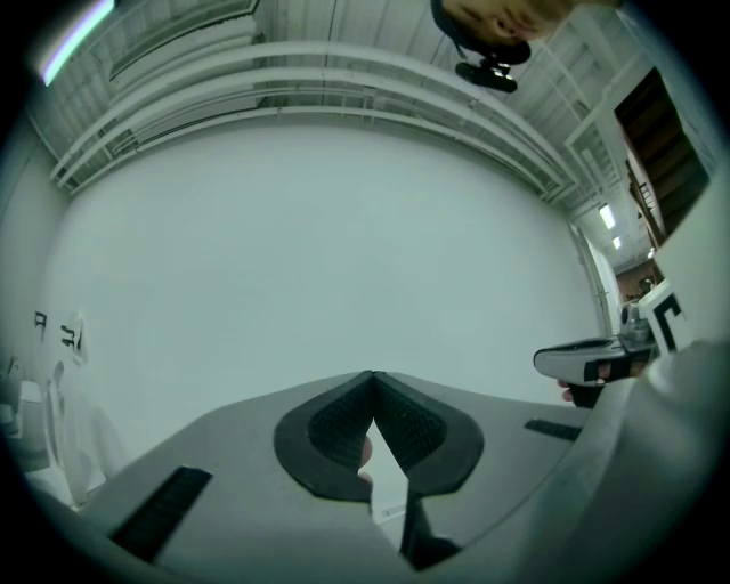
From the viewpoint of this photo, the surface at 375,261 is 22.8 inches away.
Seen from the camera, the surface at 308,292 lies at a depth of 19.8 inches.
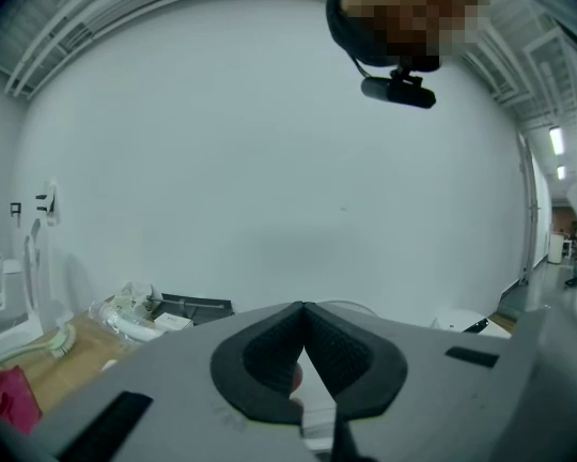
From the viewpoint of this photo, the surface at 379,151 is 21.3 inches away.
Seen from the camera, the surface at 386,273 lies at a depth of 22.6 inches.
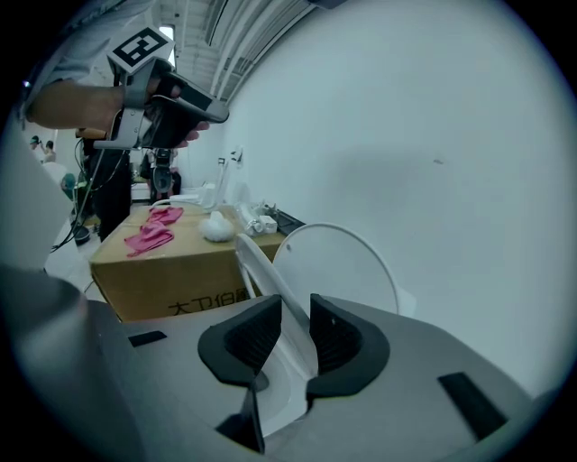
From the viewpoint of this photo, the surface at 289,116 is 26.8 inches away.
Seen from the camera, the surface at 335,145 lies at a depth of 18.4 inches.
